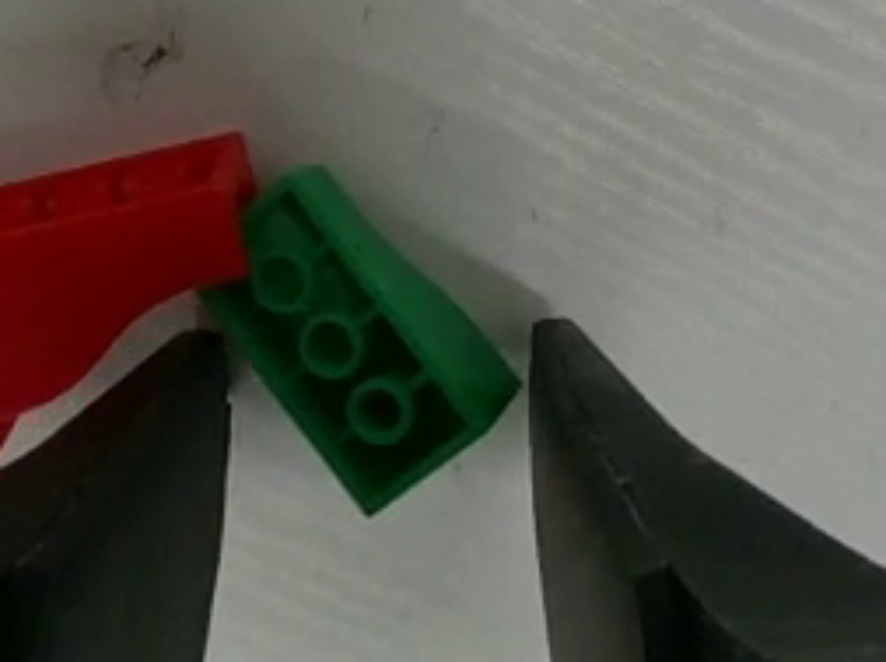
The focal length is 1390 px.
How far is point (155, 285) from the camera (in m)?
0.133
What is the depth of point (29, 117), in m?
0.141
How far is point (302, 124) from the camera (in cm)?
14.1
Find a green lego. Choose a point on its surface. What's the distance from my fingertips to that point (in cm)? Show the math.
Where the fingertips would meet: pixel (378, 354), depth ~ 14.9 cm
Green lego: pixel (386, 373), depth ~ 13.6 cm
Ahead = object depth - fingertip depth = 13.6 - 14.9 = -1.3 cm
Right of the fingertips ~ 0.1 cm
Down from the fingertips ~ 0.0 cm
Total distance = sqrt(ahead**2 + right**2 + down**2) = sqrt((-1.3)**2 + 0.1**2 + 0.0**2) = 1.3 cm
